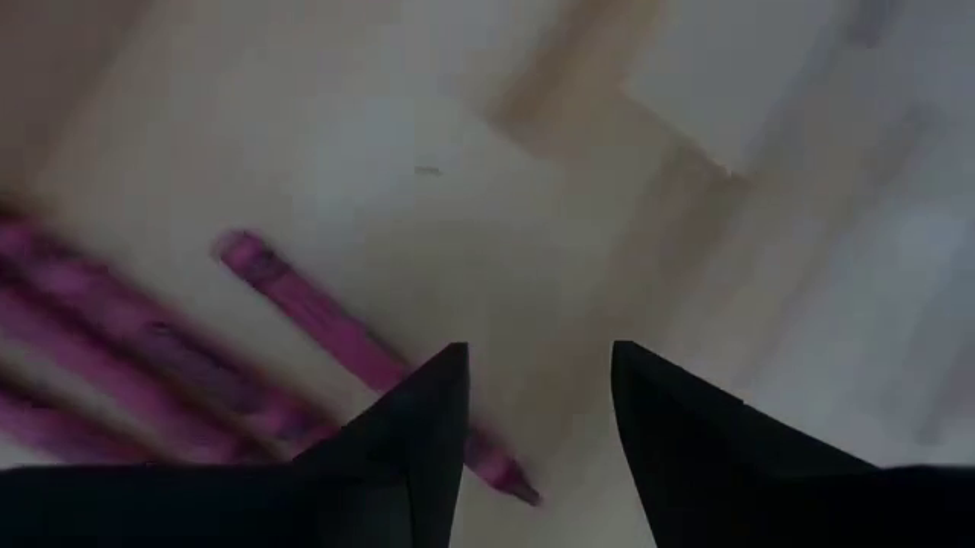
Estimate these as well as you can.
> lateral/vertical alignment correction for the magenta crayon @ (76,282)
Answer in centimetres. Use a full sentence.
The horizontal and vertical correction to target the magenta crayon @ (76,282) is 9.5cm left and 2.0cm up.
